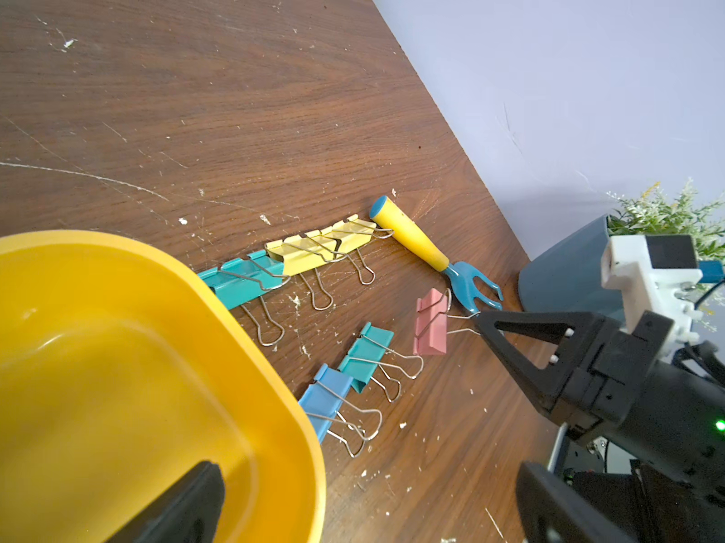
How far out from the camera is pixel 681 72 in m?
0.366

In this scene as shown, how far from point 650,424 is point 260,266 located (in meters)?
0.251

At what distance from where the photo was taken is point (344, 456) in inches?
8.23

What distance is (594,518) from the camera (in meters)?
0.064

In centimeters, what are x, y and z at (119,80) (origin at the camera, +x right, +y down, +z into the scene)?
(-17.0, -12.5, 22.4)

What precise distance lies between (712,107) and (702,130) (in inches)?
0.88

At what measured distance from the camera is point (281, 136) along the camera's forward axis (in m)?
0.291

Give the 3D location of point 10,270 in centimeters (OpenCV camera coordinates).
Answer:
(-12.5, 0.0, 11.0)

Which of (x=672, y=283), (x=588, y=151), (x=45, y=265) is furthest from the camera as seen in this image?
(x=588, y=151)

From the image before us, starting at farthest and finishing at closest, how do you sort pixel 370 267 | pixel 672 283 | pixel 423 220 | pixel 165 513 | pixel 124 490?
pixel 423 220 → pixel 370 267 → pixel 672 283 → pixel 124 490 → pixel 165 513

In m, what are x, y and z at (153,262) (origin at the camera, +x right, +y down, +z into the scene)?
(-0.088, -0.003, 0.130)

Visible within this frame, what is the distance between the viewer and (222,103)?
0.267 meters

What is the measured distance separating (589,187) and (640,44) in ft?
0.511

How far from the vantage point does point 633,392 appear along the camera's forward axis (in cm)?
15.4

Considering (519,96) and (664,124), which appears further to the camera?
(519,96)

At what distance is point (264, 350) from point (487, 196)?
42.8cm

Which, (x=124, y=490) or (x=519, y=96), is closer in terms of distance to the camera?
(x=124, y=490)

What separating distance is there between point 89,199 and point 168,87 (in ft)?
0.361

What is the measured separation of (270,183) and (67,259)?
0.160 metres

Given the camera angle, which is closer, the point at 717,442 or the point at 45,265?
the point at 45,265

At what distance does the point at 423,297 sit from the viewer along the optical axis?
29.4 cm

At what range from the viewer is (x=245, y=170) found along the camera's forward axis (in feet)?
0.834

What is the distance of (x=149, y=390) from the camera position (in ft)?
0.531
